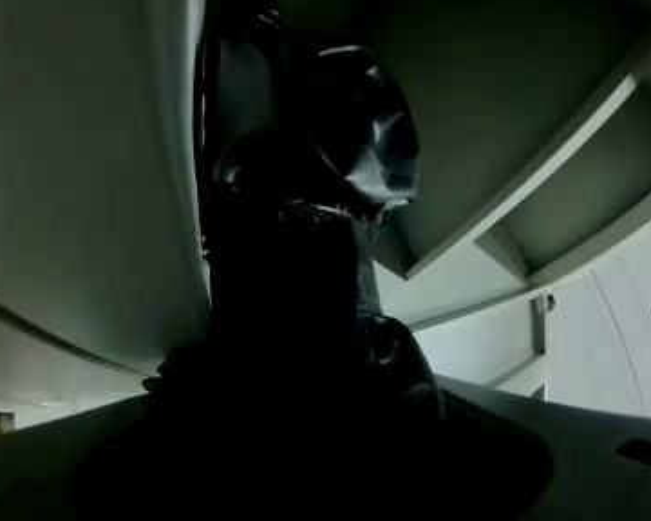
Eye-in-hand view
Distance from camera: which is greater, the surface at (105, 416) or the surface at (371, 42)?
the surface at (371, 42)
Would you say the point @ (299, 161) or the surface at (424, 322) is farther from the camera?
the surface at (424, 322)
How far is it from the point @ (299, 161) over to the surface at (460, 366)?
28.7 centimetres
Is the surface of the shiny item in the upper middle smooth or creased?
The surface of the shiny item is creased.
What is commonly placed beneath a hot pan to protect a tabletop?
A trivet.
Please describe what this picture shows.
The picture shows a dark, glossy, creased object in deep shadow, with pale surfaces and curved, light-coloured beams or shelf edges around it.
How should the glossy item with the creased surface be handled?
Gently, avoiding sharp edges.
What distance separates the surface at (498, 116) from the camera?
16.1 centimetres
